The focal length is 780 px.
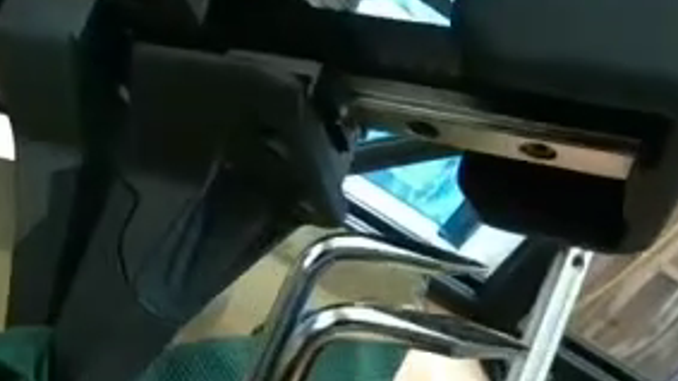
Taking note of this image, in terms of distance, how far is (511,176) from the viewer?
6.23 inches

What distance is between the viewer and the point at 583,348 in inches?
29.50

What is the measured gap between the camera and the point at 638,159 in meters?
0.14

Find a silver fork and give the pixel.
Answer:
(372,329)

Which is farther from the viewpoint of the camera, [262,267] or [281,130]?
[262,267]

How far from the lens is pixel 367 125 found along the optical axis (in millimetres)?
154

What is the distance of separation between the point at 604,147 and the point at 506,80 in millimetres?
22

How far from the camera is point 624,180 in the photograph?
0.14 meters

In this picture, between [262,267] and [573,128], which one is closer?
[573,128]

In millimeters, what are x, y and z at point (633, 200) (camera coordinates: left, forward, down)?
(-51, 148, 2)

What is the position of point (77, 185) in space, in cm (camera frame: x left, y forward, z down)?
(5.1, 14.6, -0.1)

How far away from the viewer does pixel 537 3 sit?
12.7 cm

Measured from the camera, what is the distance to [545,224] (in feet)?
0.55

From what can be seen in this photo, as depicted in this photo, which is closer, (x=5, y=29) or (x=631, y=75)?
(x=631, y=75)

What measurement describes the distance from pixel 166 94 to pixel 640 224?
0.09 m

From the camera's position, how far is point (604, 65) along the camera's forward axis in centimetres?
12.3

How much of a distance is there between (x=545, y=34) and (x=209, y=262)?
7.0cm

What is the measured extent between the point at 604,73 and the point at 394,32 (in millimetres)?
38
